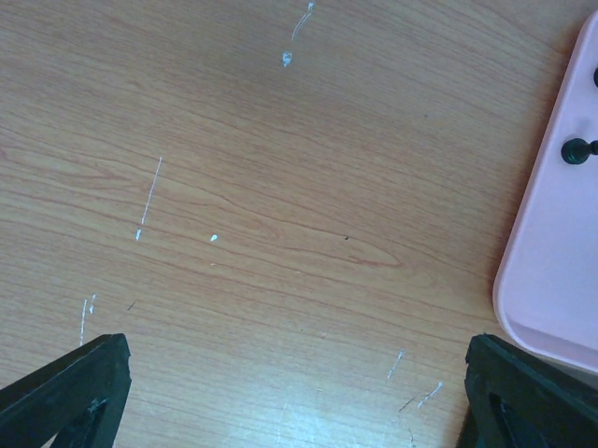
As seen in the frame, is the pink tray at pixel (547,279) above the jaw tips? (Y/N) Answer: Y.
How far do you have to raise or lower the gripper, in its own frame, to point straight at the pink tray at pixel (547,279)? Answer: 52 millimeters down.
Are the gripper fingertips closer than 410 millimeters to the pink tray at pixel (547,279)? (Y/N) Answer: Y.
